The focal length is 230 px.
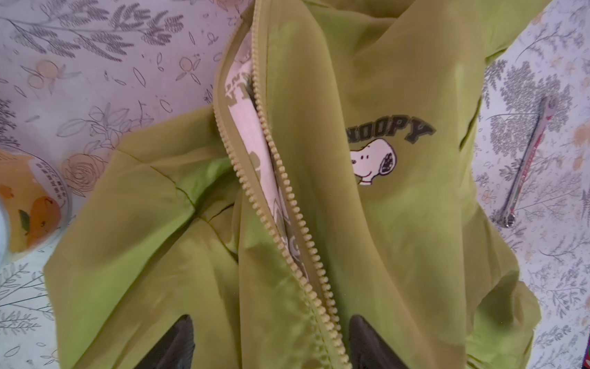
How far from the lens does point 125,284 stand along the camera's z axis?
0.385ft

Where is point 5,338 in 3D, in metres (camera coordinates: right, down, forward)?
(-0.222, 0.109, 0.150)

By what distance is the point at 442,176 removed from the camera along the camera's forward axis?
0.522 ft

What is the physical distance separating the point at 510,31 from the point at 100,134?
36.0 cm

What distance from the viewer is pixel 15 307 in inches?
5.94

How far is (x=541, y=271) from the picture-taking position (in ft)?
1.310

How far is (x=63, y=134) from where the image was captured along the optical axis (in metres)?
0.152

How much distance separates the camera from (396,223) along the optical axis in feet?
0.512

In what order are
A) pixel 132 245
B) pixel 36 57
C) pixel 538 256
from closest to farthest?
1. pixel 132 245
2. pixel 36 57
3. pixel 538 256

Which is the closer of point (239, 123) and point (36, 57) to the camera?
point (239, 123)

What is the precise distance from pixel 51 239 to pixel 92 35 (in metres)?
0.141

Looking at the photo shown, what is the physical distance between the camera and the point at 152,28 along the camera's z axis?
0.544 ft

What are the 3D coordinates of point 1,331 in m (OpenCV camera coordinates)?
(-0.223, 0.104, 0.149)

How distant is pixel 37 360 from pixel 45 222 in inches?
4.86

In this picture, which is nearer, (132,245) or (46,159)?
(132,245)

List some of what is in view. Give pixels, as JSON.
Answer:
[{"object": "zipper", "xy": [295, 207]}]

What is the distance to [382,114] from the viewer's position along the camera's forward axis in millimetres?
173

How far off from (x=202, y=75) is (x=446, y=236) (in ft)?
0.675
